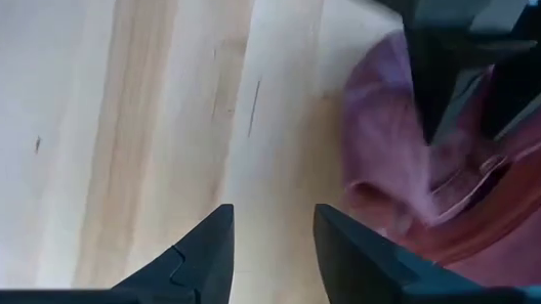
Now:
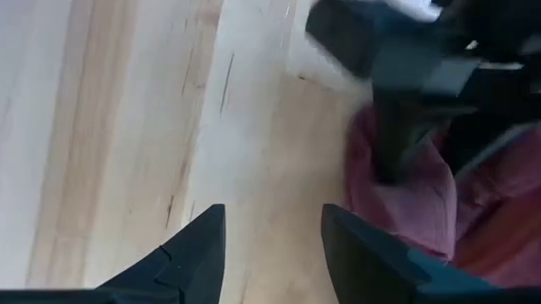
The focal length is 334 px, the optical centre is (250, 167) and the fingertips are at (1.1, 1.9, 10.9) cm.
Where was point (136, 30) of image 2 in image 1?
[169, 62]
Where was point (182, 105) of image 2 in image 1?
[213, 129]
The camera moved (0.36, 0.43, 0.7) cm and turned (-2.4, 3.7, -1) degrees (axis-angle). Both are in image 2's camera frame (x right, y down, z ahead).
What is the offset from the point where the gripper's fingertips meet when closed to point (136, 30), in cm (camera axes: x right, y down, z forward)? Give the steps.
Match in image 1: (169, 62)
Lens distortion: small, but the shift is too small to rely on once the turn is undone
Depth by eye ≈ 17.5 cm
Right of the camera = (x − centre x) × depth ÷ focal length = (136 − 250) × 17.5 ÷ 334 = -6.0 cm
Down from the camera = (y − centre y) × depth ÷ focal length = (30 − 167) × 17.5 ÷ 334 = -7.2 cm
Offset = (right, down, depth) − fingertips = (-6.0, -7.2, 17.5) − (1.1, 1.9, 10.9) = (-7.1, -9.1, 6.6) cm
Between the fingers? no
